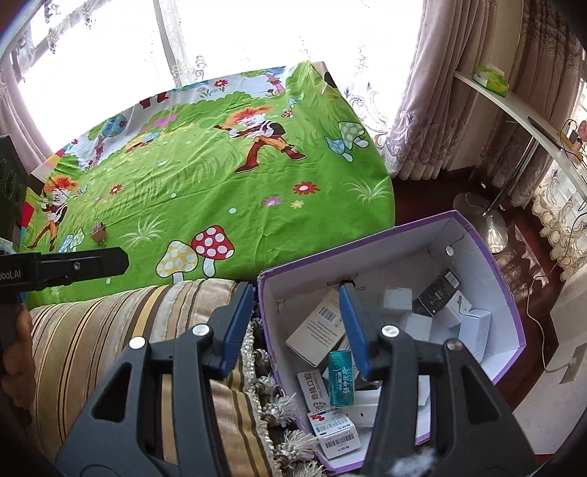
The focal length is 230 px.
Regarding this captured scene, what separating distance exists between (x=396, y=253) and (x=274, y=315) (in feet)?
0.67

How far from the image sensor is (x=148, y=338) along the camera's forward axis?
0.14 m

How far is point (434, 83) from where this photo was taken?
59.7 cm

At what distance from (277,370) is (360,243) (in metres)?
0.17

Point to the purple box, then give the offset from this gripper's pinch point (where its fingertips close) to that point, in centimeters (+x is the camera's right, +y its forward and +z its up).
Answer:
(488, 257), offset (27.1, 10.3, -0.5)

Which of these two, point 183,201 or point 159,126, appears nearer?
point 183,201

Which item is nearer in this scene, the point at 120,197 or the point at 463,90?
the point at 120,197

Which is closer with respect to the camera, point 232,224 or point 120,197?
point 232,224

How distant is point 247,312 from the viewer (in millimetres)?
103

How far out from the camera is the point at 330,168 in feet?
1.10

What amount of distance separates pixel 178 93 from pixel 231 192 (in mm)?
505

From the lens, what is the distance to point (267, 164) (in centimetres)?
36.0

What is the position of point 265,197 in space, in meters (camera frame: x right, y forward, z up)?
(-0.045, 0.316, 0.043)

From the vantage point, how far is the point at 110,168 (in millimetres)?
420

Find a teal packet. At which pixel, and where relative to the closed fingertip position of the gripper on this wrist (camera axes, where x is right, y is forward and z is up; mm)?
[341,378], offset (49, 78, -130)

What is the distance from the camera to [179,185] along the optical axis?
0.35 metres

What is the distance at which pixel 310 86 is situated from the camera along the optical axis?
412mm

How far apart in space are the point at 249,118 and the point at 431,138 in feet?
2.66

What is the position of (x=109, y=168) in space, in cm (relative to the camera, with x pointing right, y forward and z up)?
(-49.1, 42.3, 15.7)
